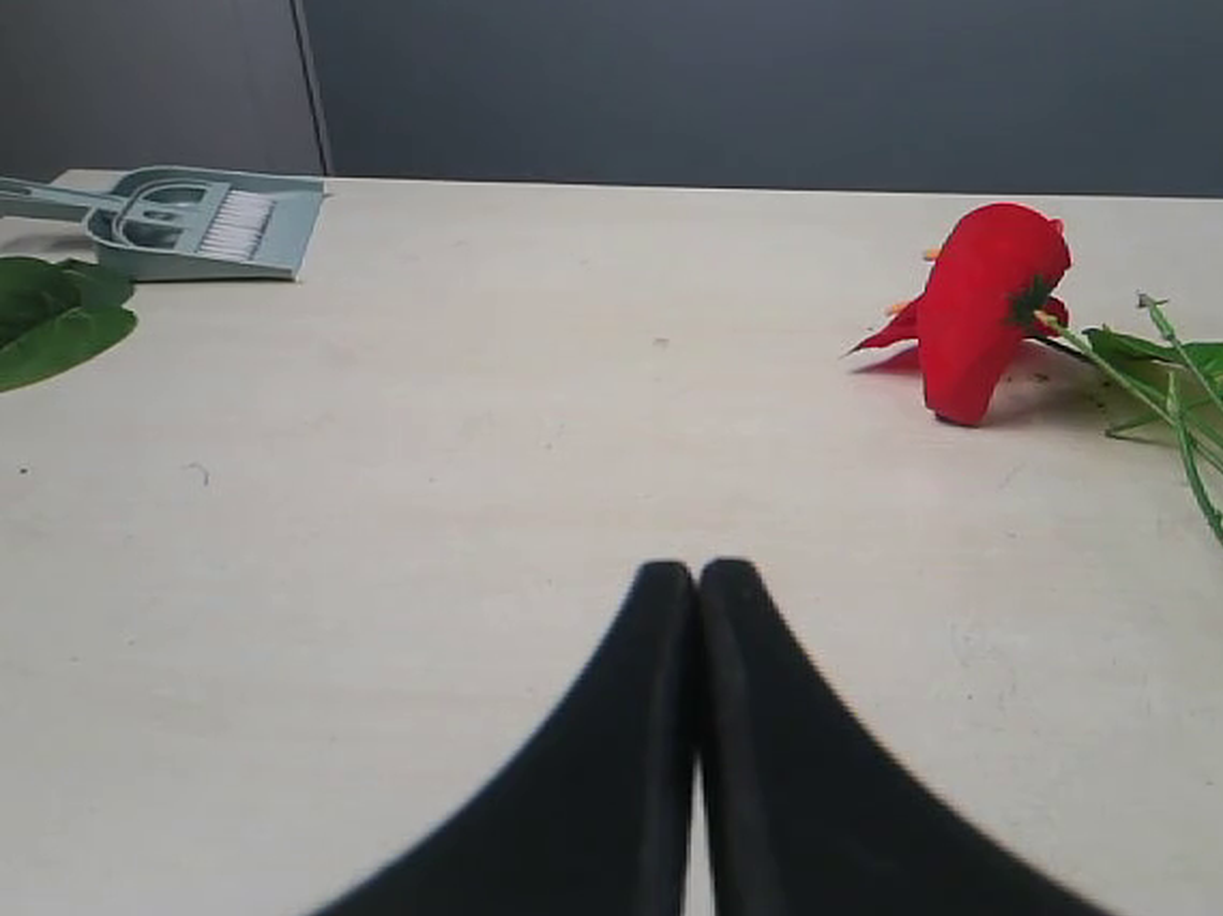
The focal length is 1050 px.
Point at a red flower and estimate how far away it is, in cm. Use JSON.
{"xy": [1003, 258], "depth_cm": 41.5}
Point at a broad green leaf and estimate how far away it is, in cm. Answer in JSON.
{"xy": [65, 342], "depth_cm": 49.5}
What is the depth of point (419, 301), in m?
0.542
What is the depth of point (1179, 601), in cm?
36.7
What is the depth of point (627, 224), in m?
0.624
